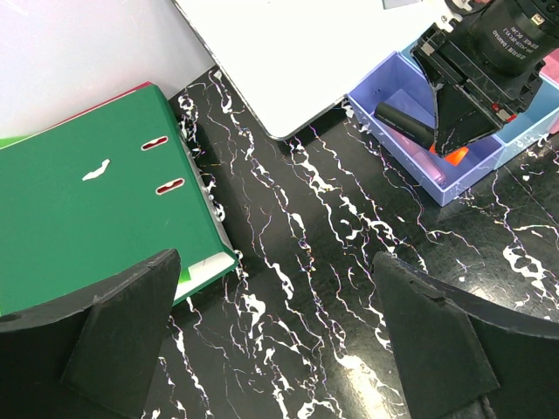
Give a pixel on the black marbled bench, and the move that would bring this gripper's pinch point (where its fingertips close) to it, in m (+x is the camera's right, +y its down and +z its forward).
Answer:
(332, 218), offset (0.070, -0.011, 0.304)

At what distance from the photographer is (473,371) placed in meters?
0.074

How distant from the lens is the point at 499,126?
27.3cm

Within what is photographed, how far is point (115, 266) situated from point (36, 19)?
1.077 feet

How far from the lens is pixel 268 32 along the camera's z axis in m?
0.448

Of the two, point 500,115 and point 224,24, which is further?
point 224,24

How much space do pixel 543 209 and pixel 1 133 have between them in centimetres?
75.0

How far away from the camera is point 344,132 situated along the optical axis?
0.480m

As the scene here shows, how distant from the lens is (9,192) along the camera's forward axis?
0.487m

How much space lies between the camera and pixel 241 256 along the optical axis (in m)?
0.486

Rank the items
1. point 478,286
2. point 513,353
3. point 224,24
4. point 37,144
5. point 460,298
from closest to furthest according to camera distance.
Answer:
point 513,353, point 460,298, point 478,286, point 224,24, point 37,144

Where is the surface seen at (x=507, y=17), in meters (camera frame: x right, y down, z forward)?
(0.155, -0.134, 0.230)

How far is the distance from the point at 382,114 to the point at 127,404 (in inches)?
13.79

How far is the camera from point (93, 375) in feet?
0.266

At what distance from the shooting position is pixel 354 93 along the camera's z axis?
16.40 inches

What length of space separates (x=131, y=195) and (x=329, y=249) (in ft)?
0.907

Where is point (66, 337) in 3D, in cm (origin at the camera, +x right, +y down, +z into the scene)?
(-4.5, 2.6, 7.1)

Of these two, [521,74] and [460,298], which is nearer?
[460,298]
